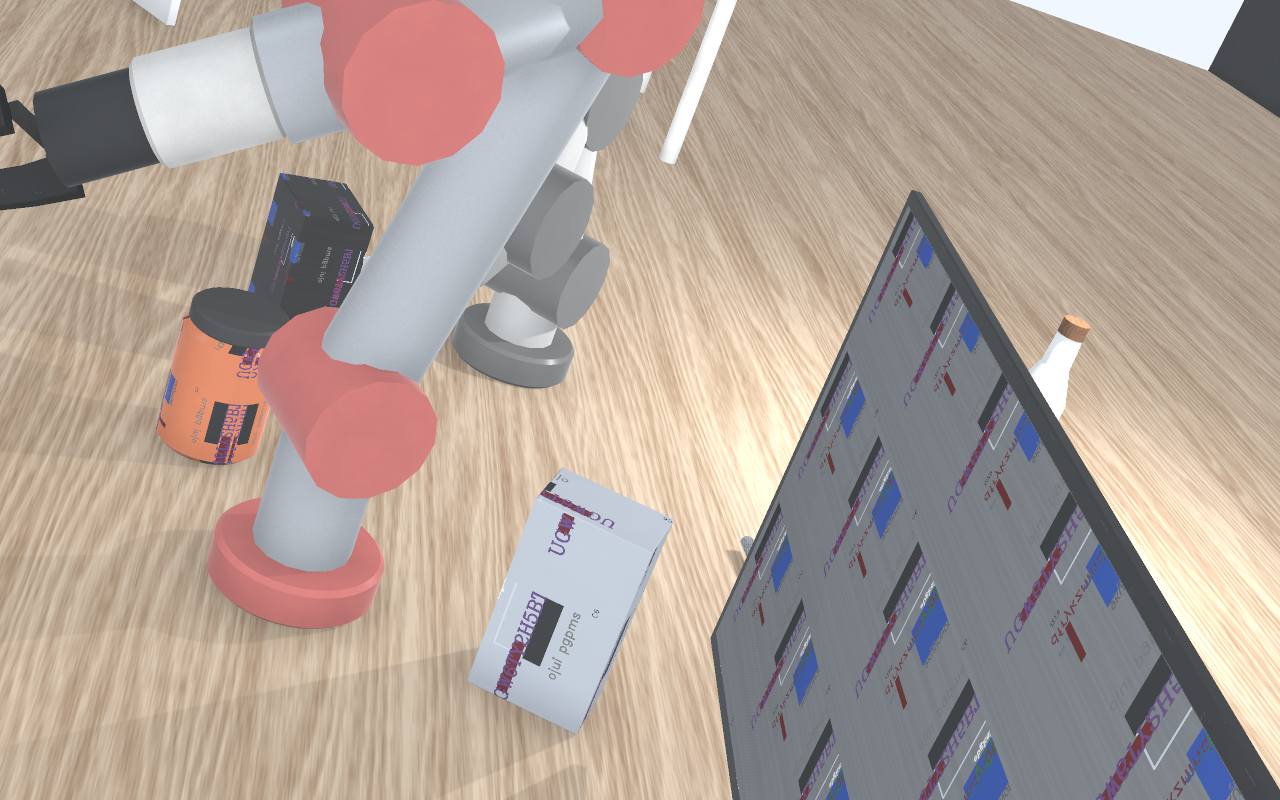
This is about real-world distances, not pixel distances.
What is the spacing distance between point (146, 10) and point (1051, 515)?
6.297 ft

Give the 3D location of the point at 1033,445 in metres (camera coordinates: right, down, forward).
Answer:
(0.189, 0.022, 0.772)

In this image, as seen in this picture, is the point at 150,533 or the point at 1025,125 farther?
the point at 1025,125

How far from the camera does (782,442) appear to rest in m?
1.768

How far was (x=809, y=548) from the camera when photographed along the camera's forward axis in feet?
3.459

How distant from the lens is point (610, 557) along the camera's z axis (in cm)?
112.3

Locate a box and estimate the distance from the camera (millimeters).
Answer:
[568, 599], 1144 millimeters

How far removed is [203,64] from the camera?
2.958 ft

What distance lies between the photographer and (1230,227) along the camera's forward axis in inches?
145.63

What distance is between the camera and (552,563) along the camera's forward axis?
113.7 cm

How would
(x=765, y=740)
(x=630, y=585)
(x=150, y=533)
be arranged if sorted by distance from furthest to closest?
(x=150, y=533), (x=630, y=585), (x=765, y=740)

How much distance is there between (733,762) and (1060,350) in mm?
819

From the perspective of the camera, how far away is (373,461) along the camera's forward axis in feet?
3.723

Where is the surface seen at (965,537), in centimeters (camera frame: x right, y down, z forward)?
(16.5, 7.0, 81.7)

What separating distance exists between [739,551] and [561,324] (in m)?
0.310

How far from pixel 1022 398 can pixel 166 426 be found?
2.545ft

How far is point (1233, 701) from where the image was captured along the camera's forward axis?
159.7 centimetres

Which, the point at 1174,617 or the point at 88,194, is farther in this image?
the point at 88,194
